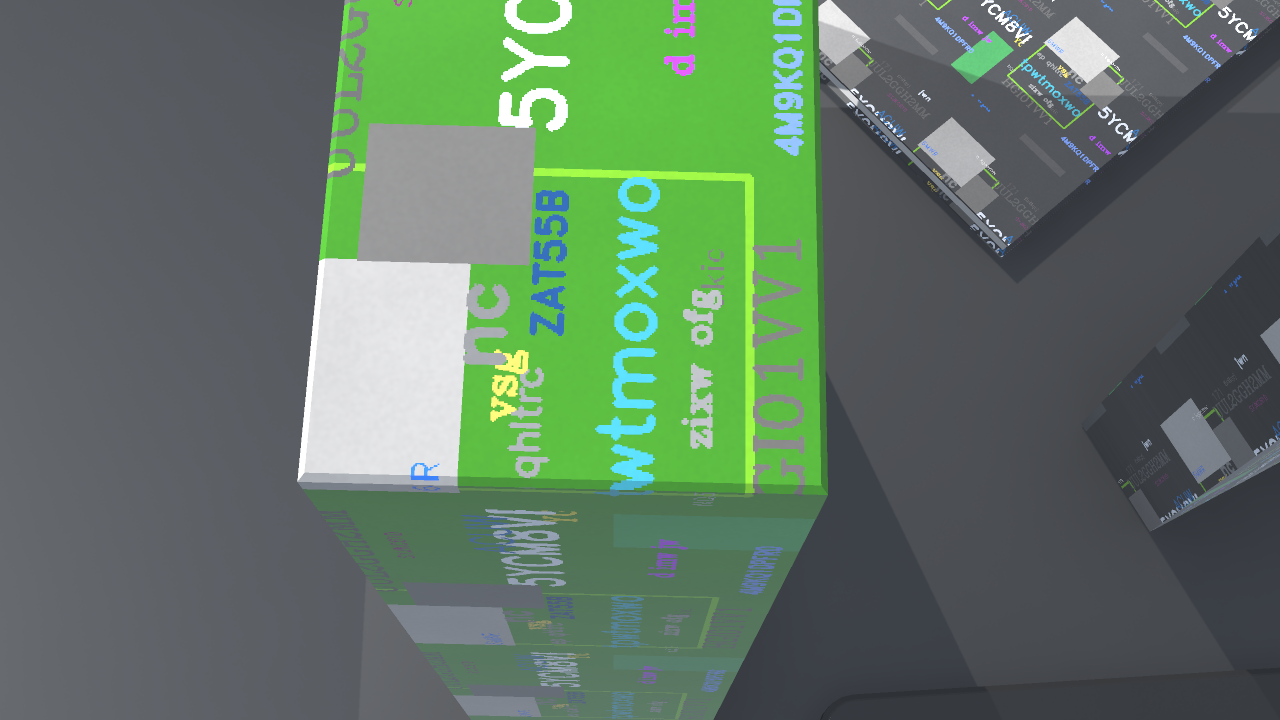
point (x=1205, y=558) to point (x=515, y=581) depth separation (inches) = 10
measured depth of point (x=1174, y=462) (inches) = 17
camera depth of point (x=858, y=107) (inches) = 20
